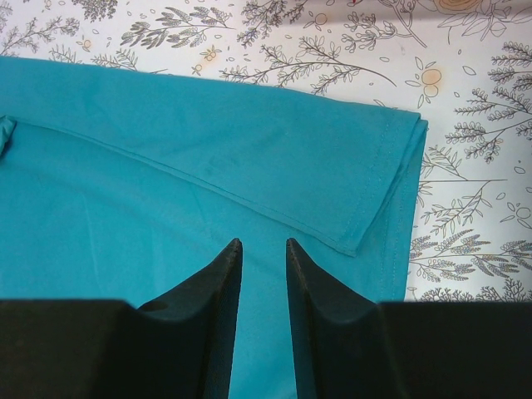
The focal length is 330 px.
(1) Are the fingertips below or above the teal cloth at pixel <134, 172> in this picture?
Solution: The fingertips appear below the teal cloth at pixel <134, 172> in the picture.
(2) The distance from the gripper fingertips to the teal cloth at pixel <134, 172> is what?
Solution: Around 19.6 centimeters to the teal cloth at pixel <134, 172>.
